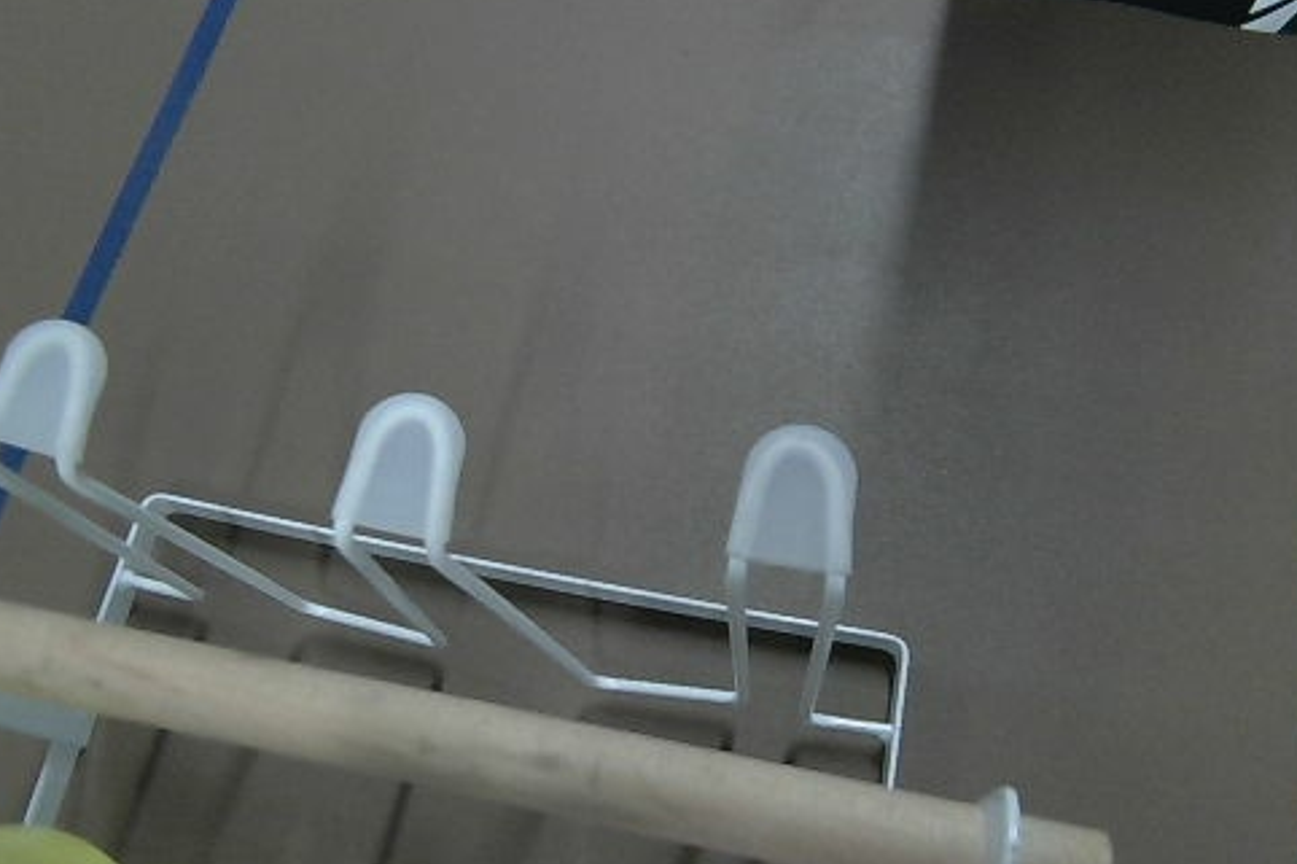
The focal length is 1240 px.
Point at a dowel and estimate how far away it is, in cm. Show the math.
Location: (679, 792)
Edges: (370, 774), (389, 685)
Size in the image = sqrt((389 - 370)**2 + (774 - 685)**2) = 91 px
True size ~ 1.3 cm
Distance from the camera = focal length * true size / size in the image = 1240 * 1.3 / 91 = 17.7 cm
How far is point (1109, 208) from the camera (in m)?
0.403
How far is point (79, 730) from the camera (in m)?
0.348
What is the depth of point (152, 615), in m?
0.368
